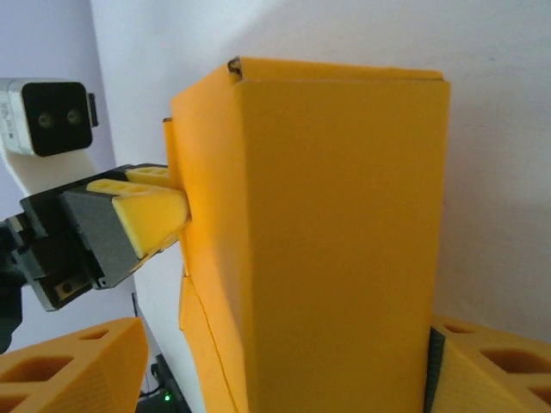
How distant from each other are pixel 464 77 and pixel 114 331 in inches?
4.26

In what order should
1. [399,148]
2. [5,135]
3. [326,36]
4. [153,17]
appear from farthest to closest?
[153,17] → [5,135] → [326,36] → [399,148]

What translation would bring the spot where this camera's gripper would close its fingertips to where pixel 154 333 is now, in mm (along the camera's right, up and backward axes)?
(-212, -184, -481)

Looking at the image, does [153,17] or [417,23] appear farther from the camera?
[153,17]

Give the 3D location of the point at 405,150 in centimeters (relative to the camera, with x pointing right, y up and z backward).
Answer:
(2.4, 1.0, -6.3)

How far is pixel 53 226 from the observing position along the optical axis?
0.178 metres

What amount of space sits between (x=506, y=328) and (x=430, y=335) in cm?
2.7

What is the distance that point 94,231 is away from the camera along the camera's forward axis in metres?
0.167

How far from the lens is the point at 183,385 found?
457 mm

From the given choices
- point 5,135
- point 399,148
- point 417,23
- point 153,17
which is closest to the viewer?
point 399,148

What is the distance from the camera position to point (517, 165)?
0.260 feet

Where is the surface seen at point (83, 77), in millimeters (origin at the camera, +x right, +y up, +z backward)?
(-329, 220, -567)

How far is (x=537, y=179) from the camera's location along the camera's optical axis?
0.076 meters

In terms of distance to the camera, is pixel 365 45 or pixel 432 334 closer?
pixel 432 334

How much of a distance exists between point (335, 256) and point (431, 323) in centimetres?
3.6

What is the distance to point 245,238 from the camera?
6.1 cm

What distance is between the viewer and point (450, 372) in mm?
68

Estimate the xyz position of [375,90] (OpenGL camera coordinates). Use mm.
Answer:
(17, 20, -59)

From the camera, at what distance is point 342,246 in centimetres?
6.5

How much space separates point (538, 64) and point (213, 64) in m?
0.179

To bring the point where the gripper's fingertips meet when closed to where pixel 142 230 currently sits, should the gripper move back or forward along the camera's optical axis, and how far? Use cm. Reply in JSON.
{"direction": "forward", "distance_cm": 6.3}

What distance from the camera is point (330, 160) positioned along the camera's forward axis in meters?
0.060

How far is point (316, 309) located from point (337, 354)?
12 mm

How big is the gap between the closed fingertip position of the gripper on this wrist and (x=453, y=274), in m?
0.053

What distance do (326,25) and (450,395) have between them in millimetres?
121

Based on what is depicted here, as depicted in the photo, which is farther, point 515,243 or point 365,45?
point 365,45

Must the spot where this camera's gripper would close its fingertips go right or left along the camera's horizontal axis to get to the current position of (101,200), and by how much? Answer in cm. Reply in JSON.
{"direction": "left", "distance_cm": 8.5}
